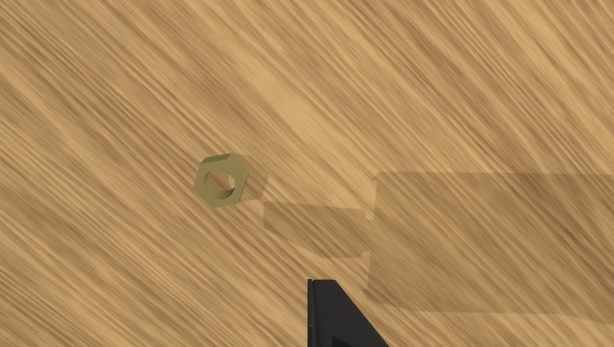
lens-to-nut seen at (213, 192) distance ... 0.196m
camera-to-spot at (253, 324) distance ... 0.221m
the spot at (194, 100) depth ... 0.190m
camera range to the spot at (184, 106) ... 0.191m
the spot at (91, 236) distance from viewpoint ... 0.210m
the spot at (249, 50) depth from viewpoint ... 0.184m
